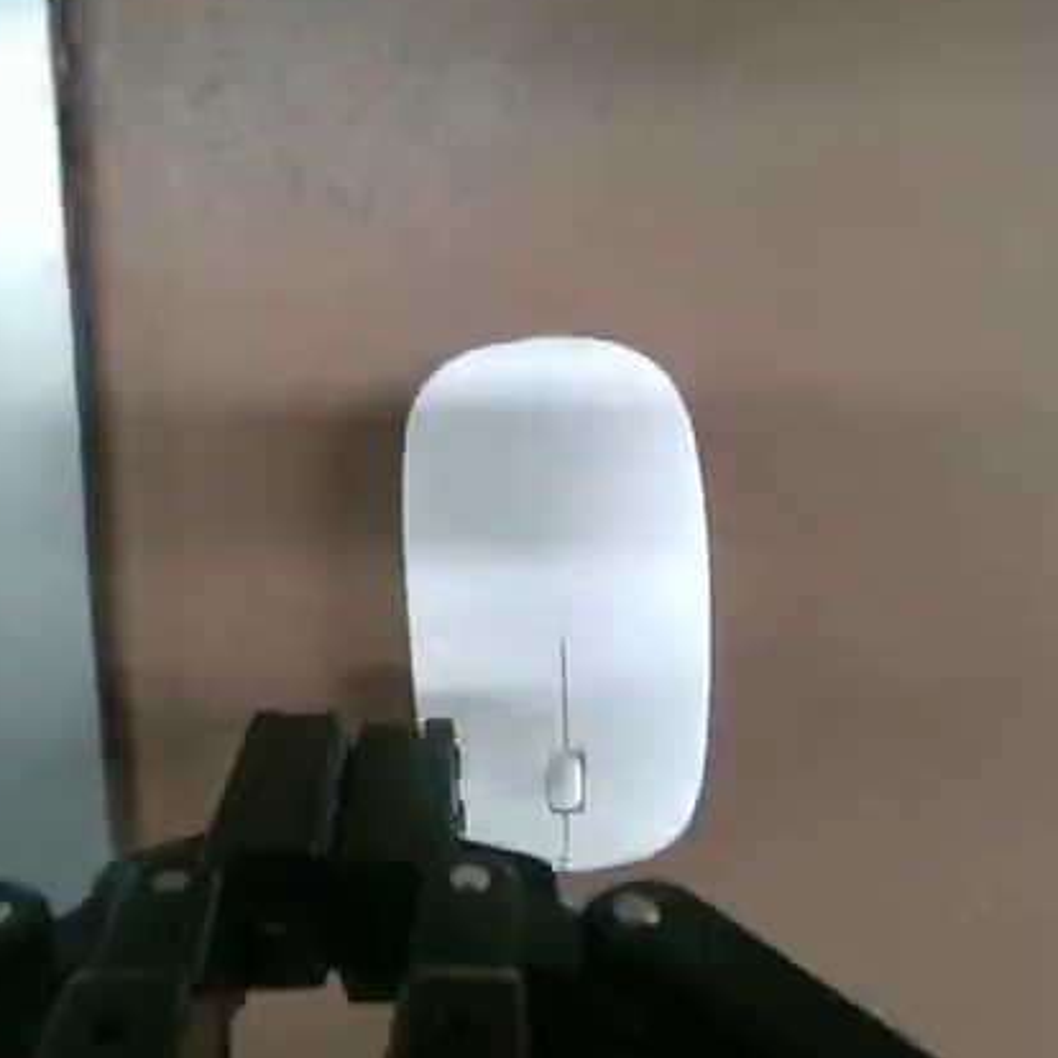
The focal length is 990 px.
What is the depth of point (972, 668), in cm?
21.3
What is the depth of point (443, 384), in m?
0.193
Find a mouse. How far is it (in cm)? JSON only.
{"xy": [555, 596], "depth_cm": 19.4}
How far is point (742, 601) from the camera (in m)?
0.210
